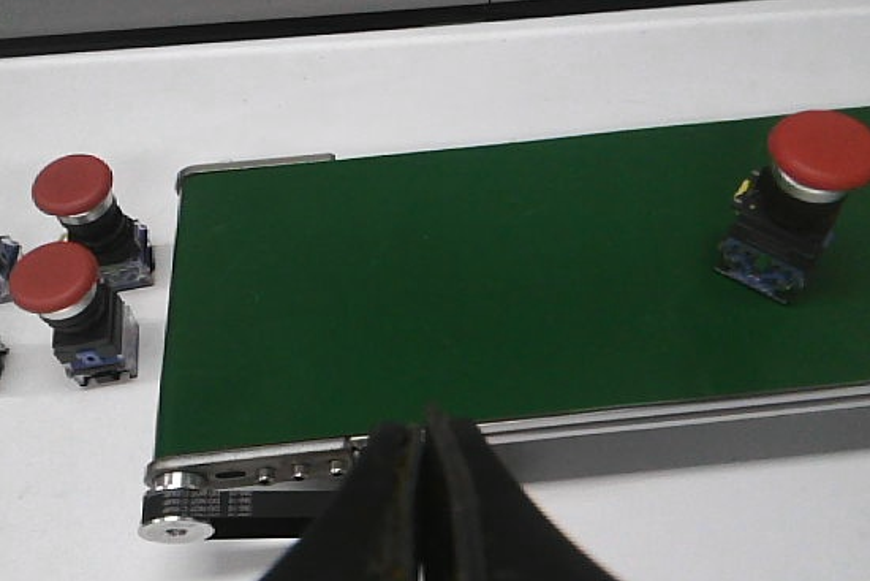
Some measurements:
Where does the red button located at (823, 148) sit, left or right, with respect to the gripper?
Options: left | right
right
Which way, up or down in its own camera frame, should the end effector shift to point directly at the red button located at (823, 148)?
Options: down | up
up
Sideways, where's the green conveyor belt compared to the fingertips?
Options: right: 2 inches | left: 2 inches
right: 2 inches
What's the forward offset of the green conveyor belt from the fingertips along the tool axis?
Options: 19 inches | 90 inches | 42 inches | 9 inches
9 inches
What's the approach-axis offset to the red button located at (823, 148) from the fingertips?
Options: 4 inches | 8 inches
8 inches
